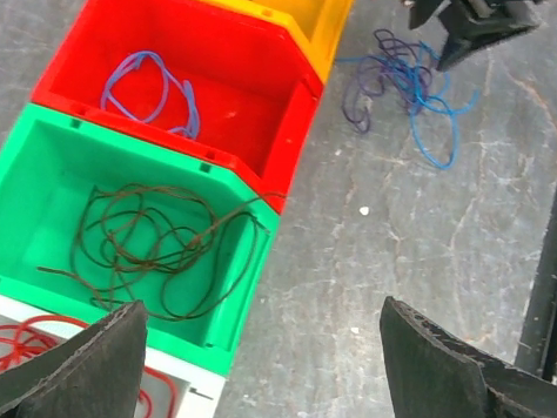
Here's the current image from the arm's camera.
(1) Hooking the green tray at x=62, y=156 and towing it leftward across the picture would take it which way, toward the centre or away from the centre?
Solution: away from the centre
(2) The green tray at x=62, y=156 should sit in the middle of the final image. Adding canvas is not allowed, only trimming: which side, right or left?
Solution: right
